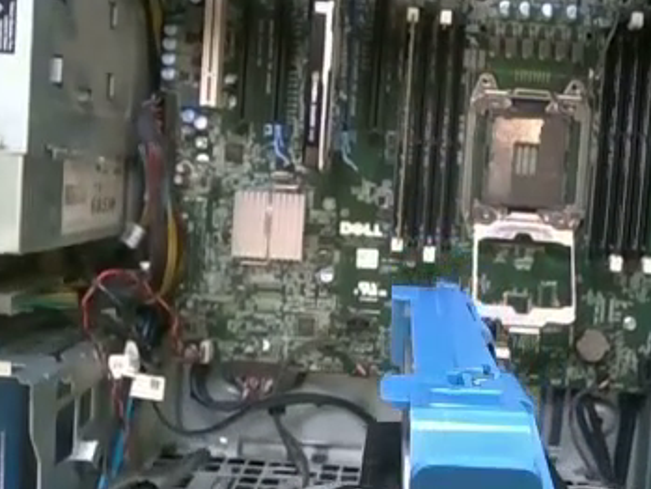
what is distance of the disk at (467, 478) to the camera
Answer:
In camera coordinates, the disk at (467, 478) has a depth of 0.11 m.
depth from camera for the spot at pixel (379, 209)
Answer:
From the viewpoint of this photo, the spot at pixel (379, 209) is 0.47 m away.
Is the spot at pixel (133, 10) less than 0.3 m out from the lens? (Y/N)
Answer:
N
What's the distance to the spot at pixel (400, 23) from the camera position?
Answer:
The distance between the lens and the spot at pixel (400, 23) is 0.45 m.
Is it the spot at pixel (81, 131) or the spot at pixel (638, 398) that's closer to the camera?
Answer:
Of the spot at pixel (638, 398) and the spot at pixel (81, 131), the one nearer the lens is the spot at pixel (81, 131).
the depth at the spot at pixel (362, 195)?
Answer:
The spot at pixel (362, 195) appears at a camera distance of 0.47 m.
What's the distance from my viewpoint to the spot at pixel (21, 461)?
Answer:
In this image, the depth of the spot at pixel (21, 461) is roughly 0.41 m.
